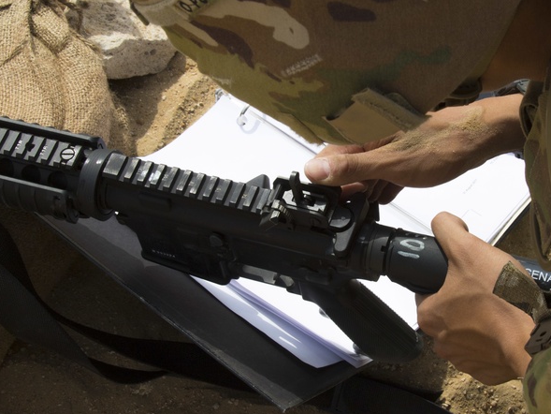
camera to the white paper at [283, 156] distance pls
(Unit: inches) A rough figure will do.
41 in
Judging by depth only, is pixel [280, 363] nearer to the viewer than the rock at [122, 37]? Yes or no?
yes
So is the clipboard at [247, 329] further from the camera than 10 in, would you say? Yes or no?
yes
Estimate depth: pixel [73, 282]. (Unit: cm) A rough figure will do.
101 cm
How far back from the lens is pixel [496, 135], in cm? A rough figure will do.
92 cm
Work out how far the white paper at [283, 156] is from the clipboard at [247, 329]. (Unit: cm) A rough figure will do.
19 cm
